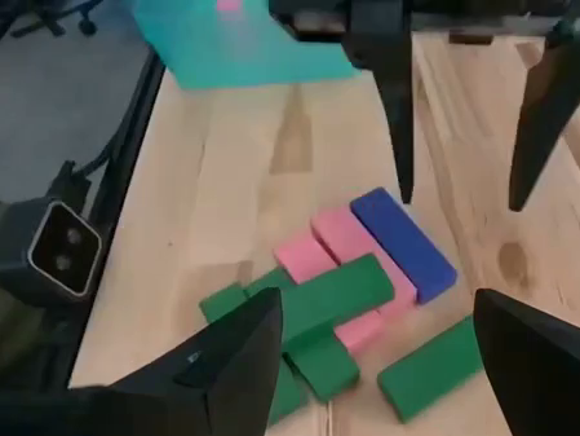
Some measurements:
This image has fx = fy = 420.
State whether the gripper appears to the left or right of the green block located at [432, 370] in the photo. Left
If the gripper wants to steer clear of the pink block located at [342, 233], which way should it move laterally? Right
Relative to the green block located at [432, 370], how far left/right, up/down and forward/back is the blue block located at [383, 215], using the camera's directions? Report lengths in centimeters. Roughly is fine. Left: 2 cm, up: 8 cm, forward: 5 cm
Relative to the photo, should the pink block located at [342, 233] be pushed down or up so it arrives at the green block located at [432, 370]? Down
